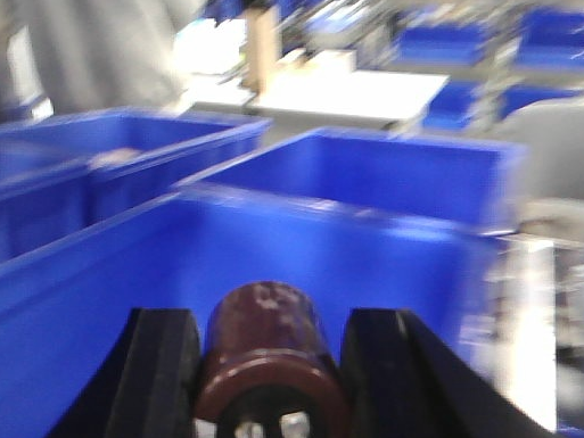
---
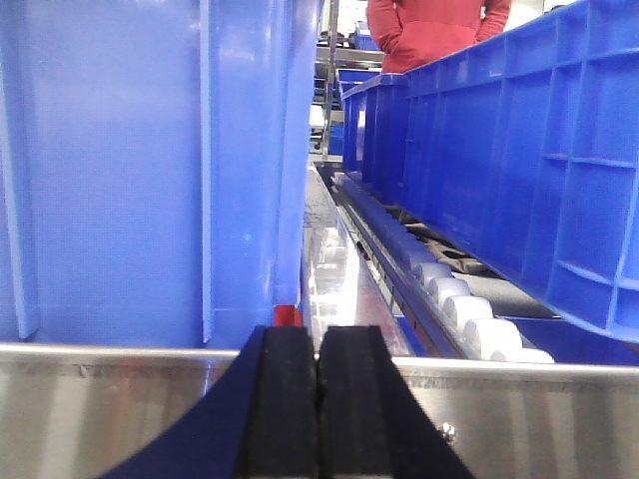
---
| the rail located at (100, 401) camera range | 7.7 inches |
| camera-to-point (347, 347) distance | 3.8 inches |
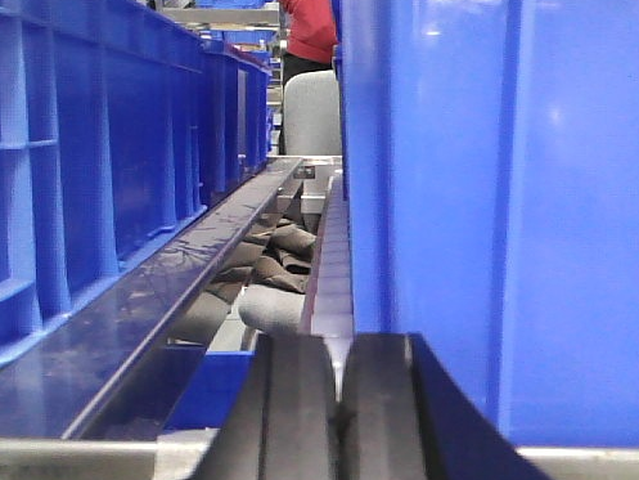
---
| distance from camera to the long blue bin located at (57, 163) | 11.4 inches |
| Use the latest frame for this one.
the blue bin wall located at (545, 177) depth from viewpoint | 6.8 inches |
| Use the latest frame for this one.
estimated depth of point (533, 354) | 7.6 inches |
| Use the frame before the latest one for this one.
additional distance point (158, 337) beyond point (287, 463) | 6.1 inches |
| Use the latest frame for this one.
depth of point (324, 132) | 63.8 inches |
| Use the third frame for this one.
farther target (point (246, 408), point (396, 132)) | point (396, 132) |
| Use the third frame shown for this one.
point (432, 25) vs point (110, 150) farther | point (110, 150) |
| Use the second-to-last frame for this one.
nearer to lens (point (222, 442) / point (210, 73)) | point (222, 442) |
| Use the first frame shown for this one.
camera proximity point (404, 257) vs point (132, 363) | point (132, 363) |
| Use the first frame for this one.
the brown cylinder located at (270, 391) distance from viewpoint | 4.2 inches |
